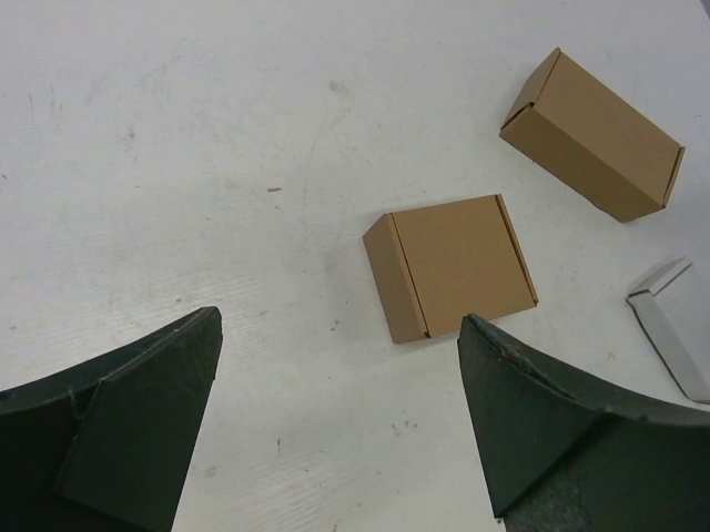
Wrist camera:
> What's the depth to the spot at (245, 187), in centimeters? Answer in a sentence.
Measured from the camera, the spot at (245, 187) is 37.7 centimeters away.
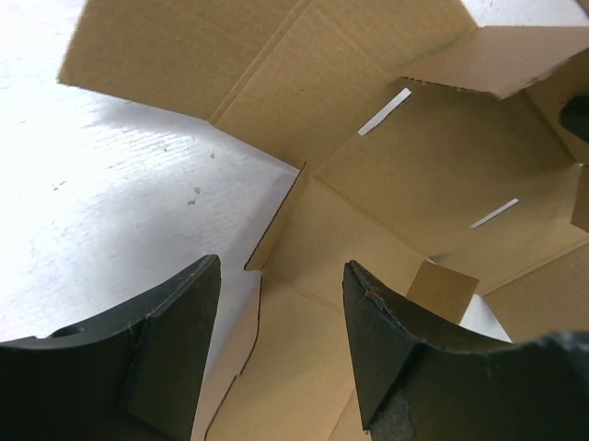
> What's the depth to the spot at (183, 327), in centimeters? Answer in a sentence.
Measured from the camera, the spot at (183, 327) is 10.3 centimeters away.
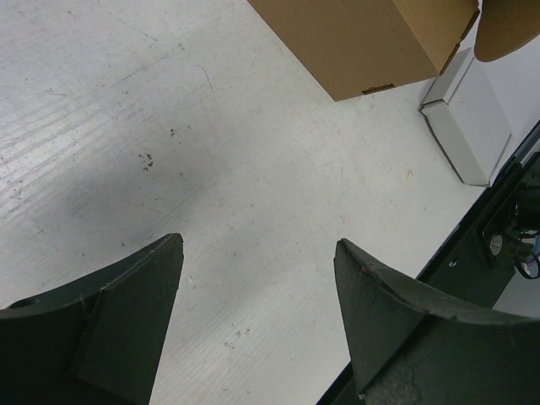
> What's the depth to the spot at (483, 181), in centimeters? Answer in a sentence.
Measured from the camera, the spot at (483, 181) is 38.2 centimeters away.
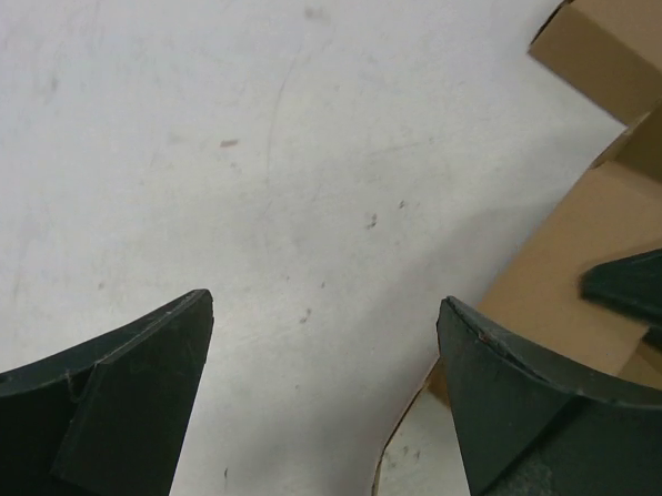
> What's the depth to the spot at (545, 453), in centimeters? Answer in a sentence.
Measured from the camera, the spot at (545, 453) is 6.9 centimeters away.
